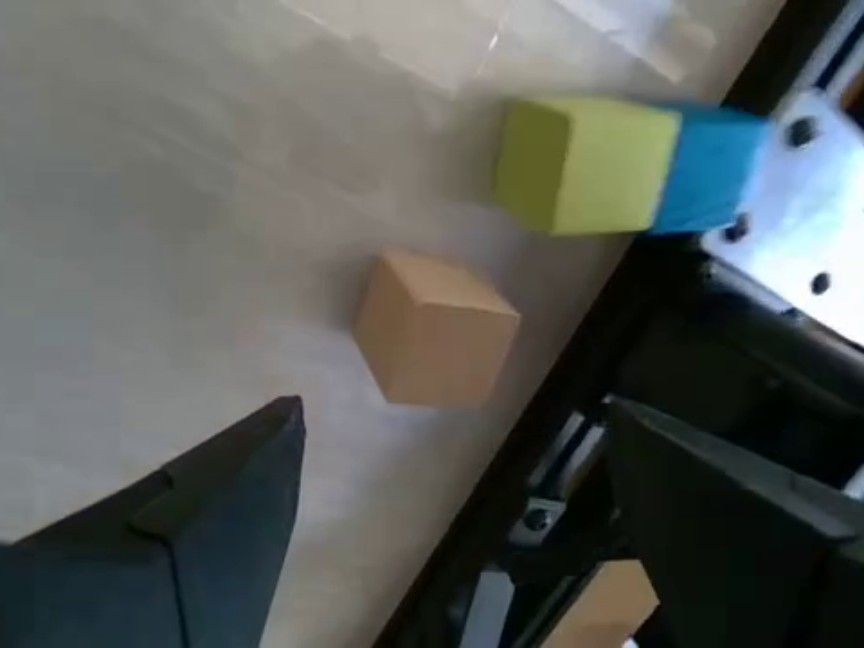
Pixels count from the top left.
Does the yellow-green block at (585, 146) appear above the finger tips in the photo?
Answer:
yes
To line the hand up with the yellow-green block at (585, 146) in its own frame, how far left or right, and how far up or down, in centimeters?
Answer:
3.0 centimeters right, then 4.7 centimeters up
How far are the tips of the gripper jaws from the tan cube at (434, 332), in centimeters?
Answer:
3.8 centimeters
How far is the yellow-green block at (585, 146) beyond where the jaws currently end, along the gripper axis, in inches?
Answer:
1.7 inches
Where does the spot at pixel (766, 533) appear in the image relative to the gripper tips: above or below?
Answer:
below
